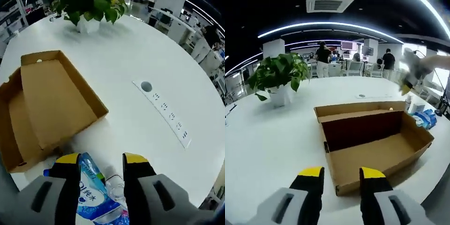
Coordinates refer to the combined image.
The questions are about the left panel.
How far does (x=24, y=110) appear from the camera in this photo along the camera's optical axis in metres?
0.238

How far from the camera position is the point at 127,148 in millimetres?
241

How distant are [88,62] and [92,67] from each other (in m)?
0.031

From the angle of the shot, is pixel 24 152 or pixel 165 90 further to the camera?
pixel 165 90

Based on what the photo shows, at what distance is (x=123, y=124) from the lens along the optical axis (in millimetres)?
260

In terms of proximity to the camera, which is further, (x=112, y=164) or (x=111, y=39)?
(x=111, y=39)

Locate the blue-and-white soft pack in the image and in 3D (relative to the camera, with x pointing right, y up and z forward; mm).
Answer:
[92,190], at (-40, -175, 168)

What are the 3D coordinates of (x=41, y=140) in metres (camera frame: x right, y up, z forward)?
(-0.131, -0.055, 0.145)

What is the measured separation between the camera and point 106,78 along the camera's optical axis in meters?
0.302

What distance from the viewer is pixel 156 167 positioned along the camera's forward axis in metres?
0.228

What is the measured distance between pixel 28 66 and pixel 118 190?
0.459 m

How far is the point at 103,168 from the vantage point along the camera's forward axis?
0.720 feet

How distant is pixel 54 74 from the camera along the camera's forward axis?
250mm

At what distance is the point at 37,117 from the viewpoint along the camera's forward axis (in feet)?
0.532

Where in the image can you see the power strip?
(164, 112)

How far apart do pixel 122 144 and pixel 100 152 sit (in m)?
0.060

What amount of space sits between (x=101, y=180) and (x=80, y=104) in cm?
19.3

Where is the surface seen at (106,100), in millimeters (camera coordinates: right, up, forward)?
(-18, 34, 278)

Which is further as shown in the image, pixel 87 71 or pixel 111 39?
pixel 111 39

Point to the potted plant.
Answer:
(87,11)
